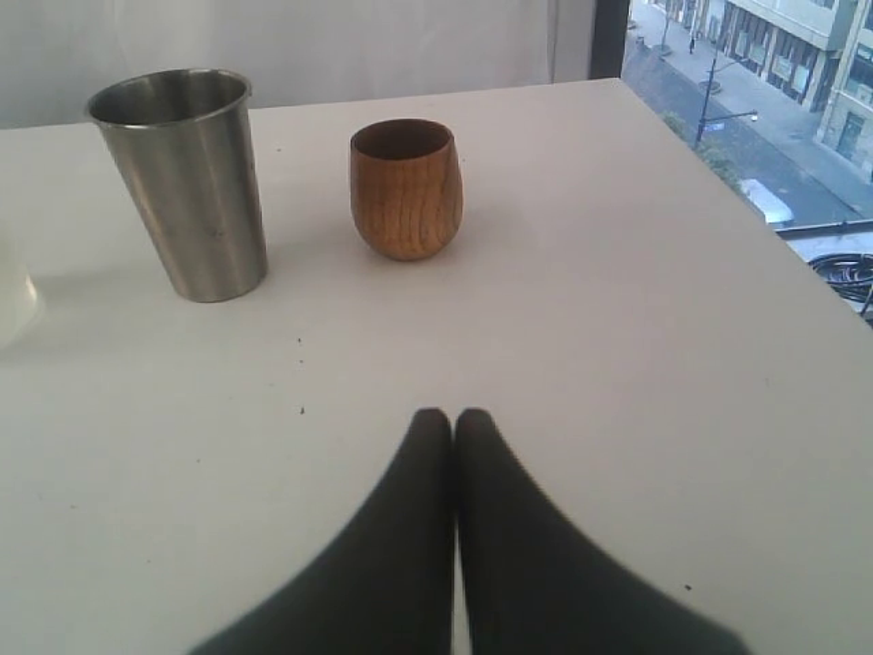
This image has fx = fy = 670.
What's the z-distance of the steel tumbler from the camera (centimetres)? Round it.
39
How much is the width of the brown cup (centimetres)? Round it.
8
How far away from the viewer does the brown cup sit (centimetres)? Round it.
43
